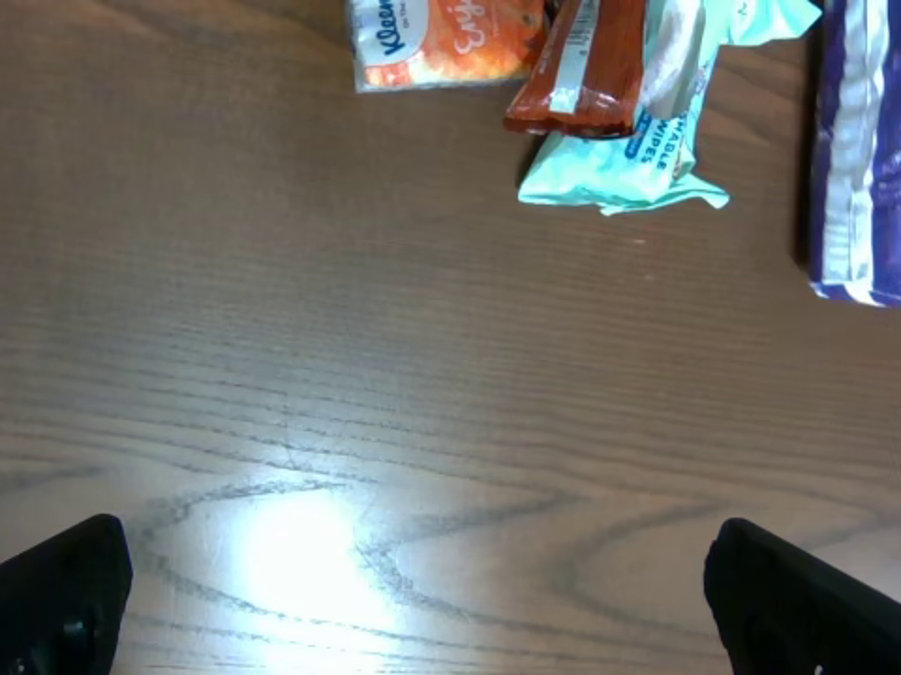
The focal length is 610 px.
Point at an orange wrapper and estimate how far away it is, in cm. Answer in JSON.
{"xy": [432, 44], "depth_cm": 22.1}
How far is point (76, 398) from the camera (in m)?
0.261
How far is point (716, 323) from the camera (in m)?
0.296
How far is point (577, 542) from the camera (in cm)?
30.9
